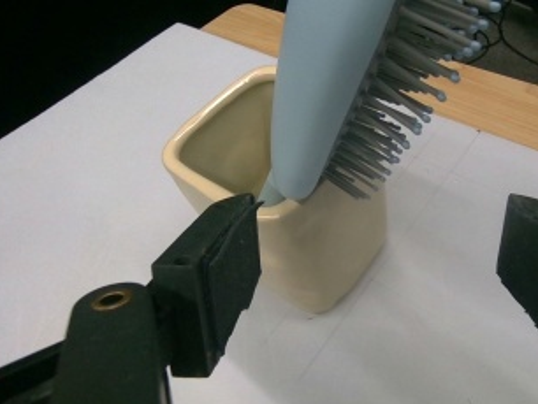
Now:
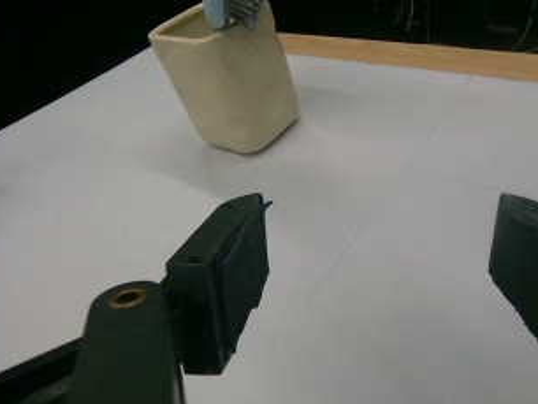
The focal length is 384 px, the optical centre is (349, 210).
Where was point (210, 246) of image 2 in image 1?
on the gripper
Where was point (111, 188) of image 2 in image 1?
hidden
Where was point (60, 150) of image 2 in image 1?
[41, 226]
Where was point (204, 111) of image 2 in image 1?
hidden
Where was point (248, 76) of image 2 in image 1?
[332, 241]
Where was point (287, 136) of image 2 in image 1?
[367, 274]
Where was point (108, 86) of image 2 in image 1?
[106, 105]
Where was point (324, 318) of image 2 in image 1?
out of view
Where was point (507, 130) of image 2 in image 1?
out of view
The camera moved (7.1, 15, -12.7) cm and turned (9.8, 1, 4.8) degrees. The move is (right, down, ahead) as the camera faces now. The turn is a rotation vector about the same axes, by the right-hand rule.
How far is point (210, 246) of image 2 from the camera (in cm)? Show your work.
In image 1: it moves with the camera, so can't triangulate
Depth ≈ 7.5 cm
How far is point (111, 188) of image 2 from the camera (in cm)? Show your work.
In image 1: hidden, so can't triangulate
Depth ≈ 34.8 cm
